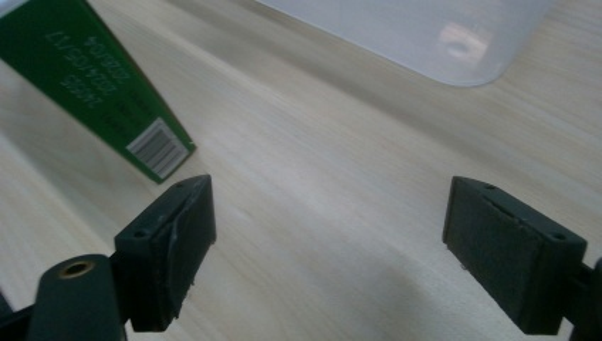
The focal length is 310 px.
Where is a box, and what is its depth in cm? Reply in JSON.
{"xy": [61, 49], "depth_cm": 9.5}
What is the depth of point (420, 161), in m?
0.152
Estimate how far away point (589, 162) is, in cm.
14.3
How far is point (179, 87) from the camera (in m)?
0.192
